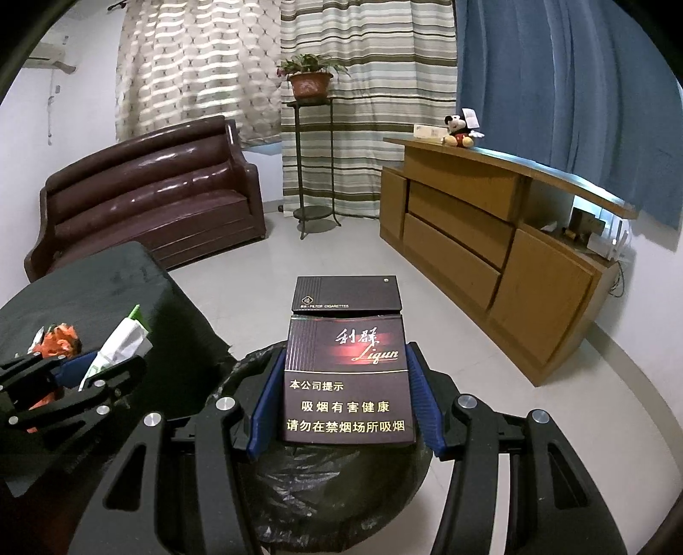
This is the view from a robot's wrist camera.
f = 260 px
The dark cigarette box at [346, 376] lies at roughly 10.1 cm from the camera.
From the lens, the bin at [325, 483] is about 23.8 cm away.
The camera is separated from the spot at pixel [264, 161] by 196.7 cm.
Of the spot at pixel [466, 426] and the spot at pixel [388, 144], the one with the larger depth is the spot at pixel [388, 144].
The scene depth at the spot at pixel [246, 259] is 152.6 cm.
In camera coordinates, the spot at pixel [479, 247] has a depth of 88.2 cm.
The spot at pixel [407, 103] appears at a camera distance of 141.4 cm.
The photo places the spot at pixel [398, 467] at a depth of 19.5 cm.
